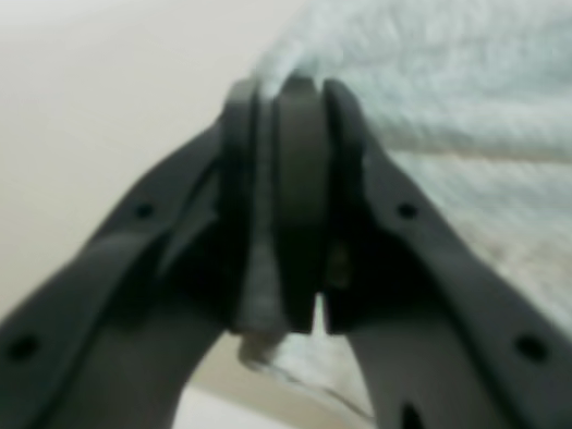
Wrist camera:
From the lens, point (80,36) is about 23 centimeters away.
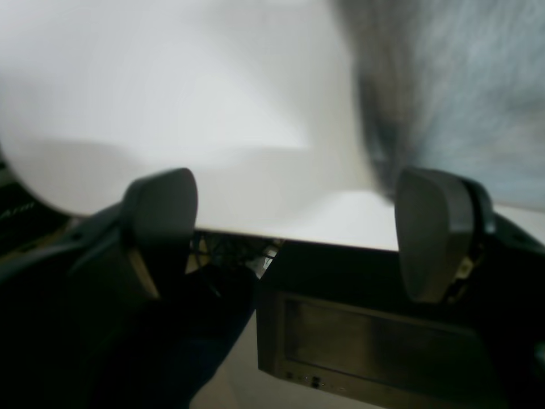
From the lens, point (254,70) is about 15 centimeters away.
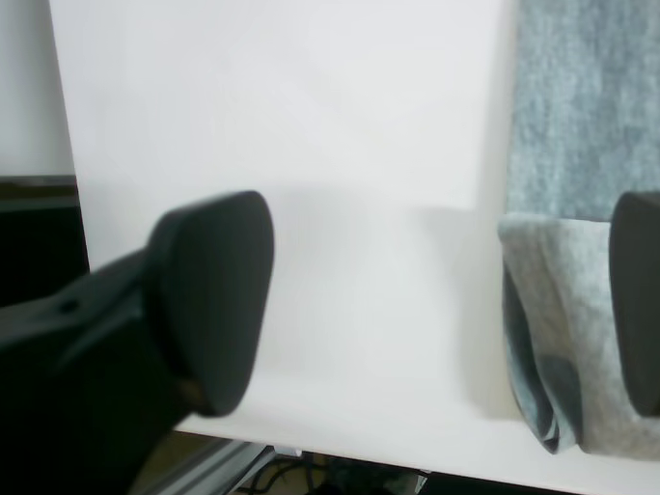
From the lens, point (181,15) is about 28 centimeters away.
